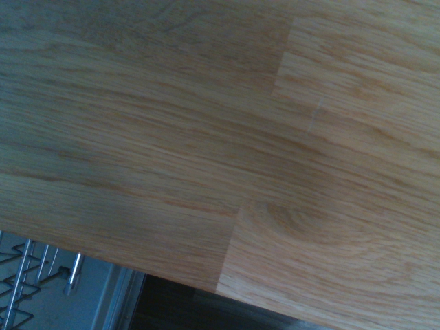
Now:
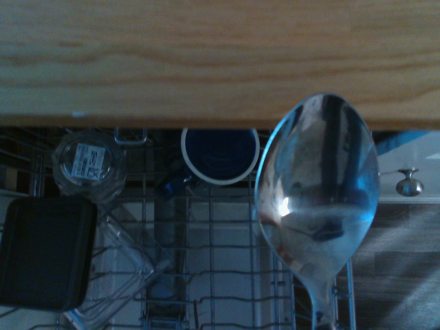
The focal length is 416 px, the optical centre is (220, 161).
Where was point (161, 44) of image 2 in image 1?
out of view
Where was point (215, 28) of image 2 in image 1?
out of view
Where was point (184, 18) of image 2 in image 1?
out of view
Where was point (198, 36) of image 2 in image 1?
out of view
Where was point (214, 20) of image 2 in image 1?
out of view
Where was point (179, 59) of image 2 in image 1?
out of view
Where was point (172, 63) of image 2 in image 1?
out of view
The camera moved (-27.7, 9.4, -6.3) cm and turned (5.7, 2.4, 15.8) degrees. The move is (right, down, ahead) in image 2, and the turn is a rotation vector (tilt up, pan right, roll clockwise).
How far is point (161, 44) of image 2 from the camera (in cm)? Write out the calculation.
Same point in image 1: out of view, so can't triangulate
Depth by eye ~ 26.9 cm
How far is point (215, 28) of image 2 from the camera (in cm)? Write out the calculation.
Same point in image 1: out of view, so can't triangulate
Depth by eye ~ 27.1 cm
